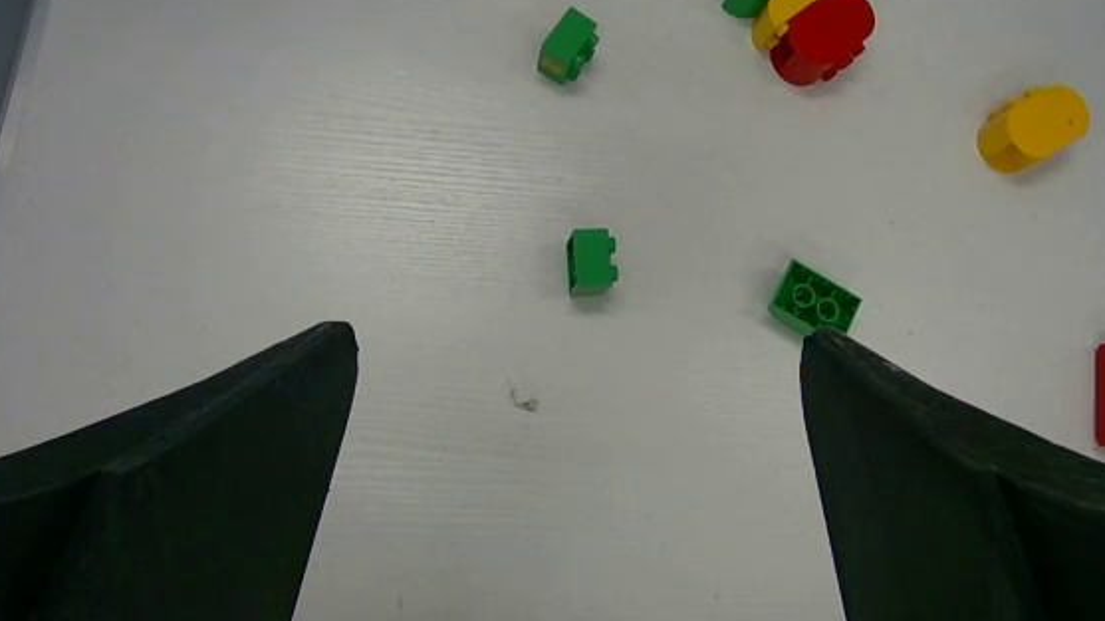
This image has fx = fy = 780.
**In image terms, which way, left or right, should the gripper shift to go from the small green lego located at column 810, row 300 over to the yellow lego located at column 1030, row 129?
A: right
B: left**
A

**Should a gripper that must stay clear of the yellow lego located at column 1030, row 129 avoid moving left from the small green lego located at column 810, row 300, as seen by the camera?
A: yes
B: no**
B

